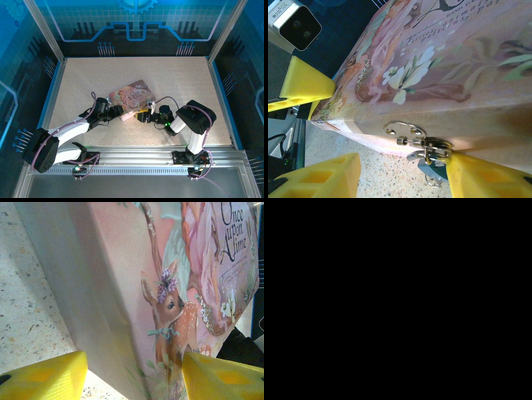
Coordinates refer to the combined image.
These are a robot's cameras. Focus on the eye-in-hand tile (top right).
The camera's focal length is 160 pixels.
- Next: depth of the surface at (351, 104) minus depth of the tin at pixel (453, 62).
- 44 millimeters
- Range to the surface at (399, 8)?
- 151 millimeters
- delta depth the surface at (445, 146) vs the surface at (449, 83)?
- 24 millimeters
